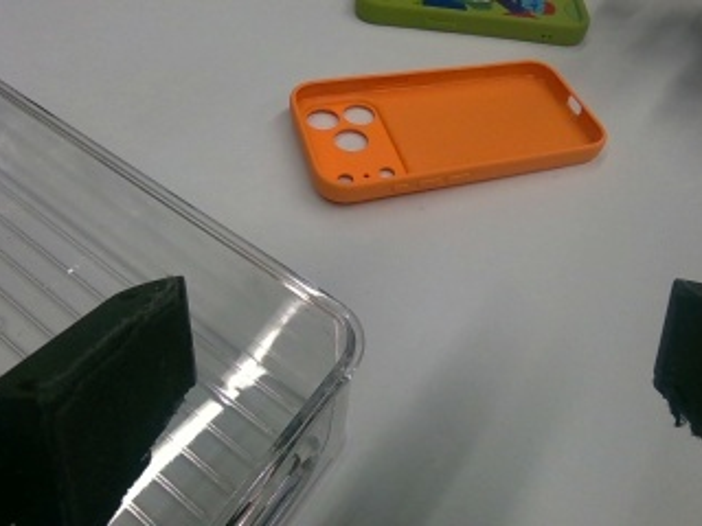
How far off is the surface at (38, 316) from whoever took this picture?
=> I'd estimate 0.18m.
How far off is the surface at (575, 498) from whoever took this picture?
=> I'd estimate 0.15m.
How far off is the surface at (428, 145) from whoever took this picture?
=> I'd estimate 0.24m.
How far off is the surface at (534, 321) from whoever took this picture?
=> I'd estimate 0.19m.
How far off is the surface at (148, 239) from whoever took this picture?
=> I'd estimate 0.20m.
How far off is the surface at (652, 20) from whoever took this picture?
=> I'd estimate 0.32m.
